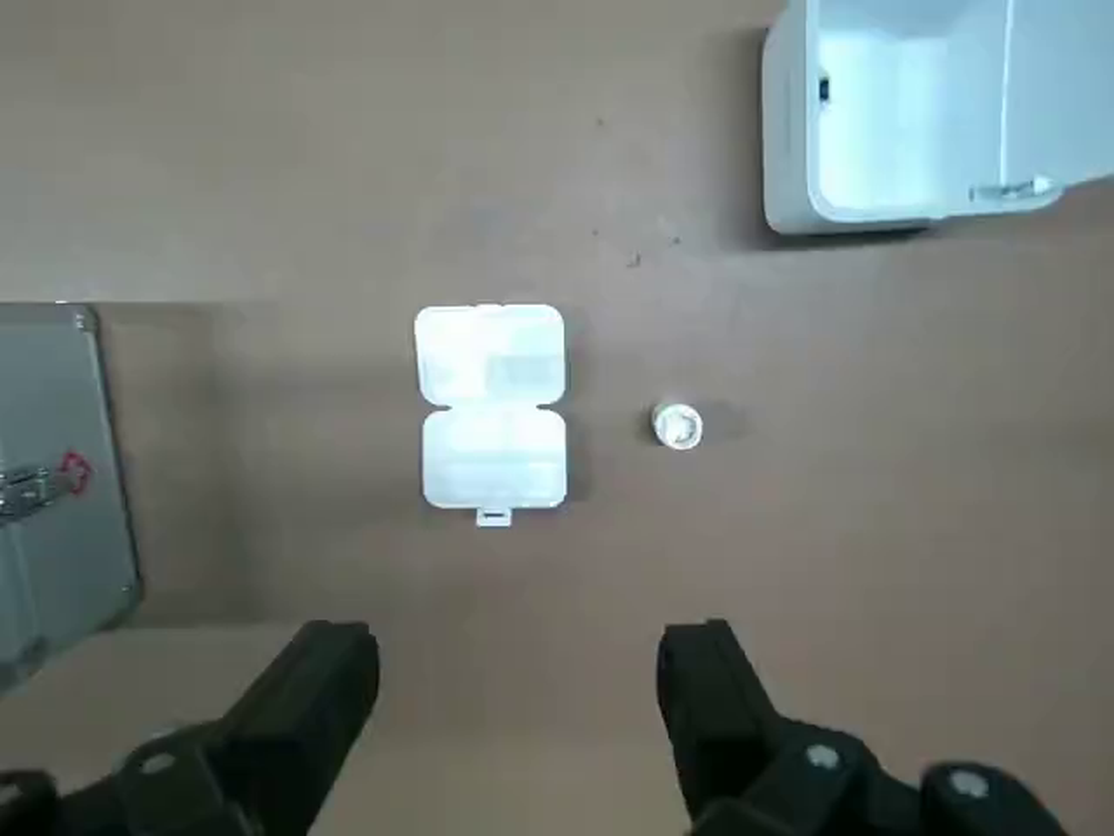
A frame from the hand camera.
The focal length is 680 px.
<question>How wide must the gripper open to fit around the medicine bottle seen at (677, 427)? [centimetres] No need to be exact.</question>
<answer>About 4 cm across.</answer>
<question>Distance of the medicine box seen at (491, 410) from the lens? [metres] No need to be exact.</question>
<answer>0.52 m, roughly.</answer>
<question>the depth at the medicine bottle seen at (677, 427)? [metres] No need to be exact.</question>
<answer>Around 0.49 m.</answer>
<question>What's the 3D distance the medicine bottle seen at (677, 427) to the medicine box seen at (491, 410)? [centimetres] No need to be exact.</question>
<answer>It comes to 14 cm.</answer>
